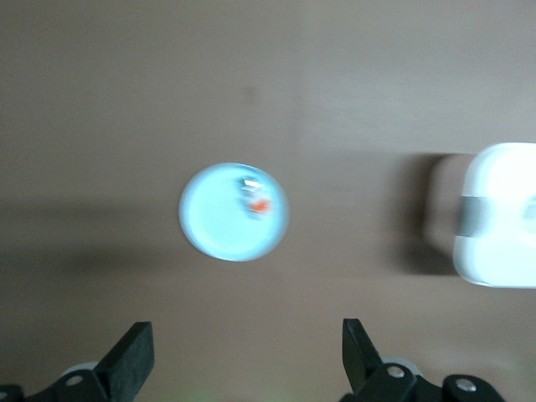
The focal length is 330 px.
Question: Can you estimate how wide the blue plate at (233, 211) actually is? Reply in plain English.
Answer: The span of the blue plate at (233, 211) from edge to edge is 20.9 cm.

Question: I need the actual distance from the blue plate at (233, 211) to the box at (501, 213), not the on-screen one. Reply in plain English.
Answer: From the blue plate at (233, 211) to the box at (501, 213) it is 45.0 cm.

